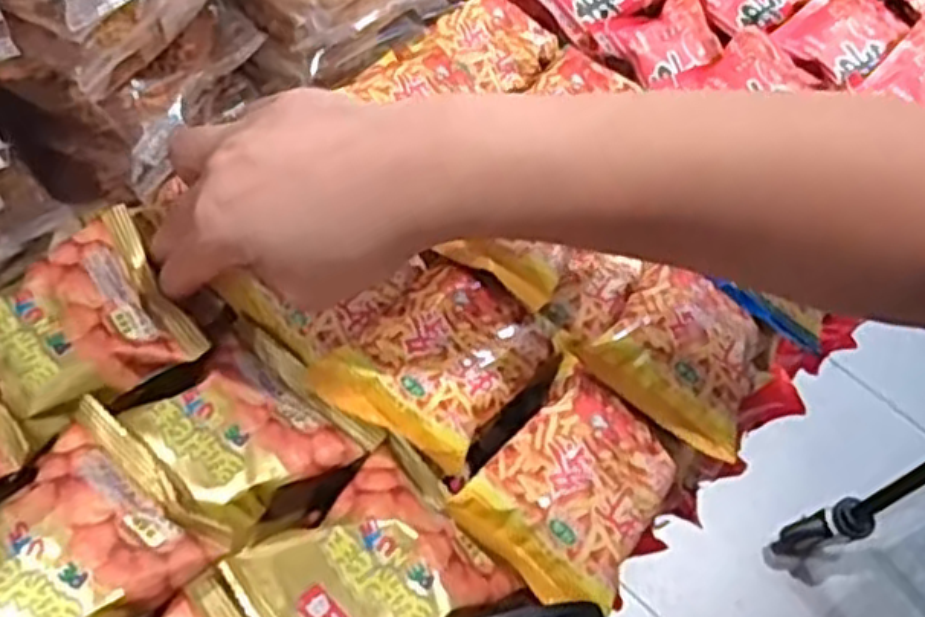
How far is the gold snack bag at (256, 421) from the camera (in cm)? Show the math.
Opposite edges: (214, 344), (329, 491)
Real size ≈ 7.6 cm
Size in the image = √((329 - 214)² + (491 - 344)²) = 187 px
Focal length ≈ 950 px
Depth = focal length · real size / size in the image = 950 · 7.6 / 187 = 38.6 cm
